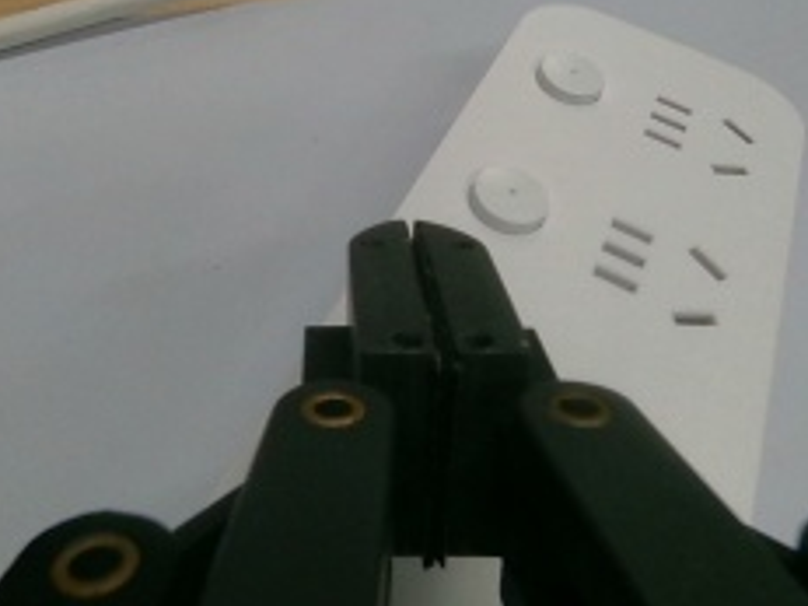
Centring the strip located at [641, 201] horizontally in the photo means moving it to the left.
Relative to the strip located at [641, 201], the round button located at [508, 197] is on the left in the image.
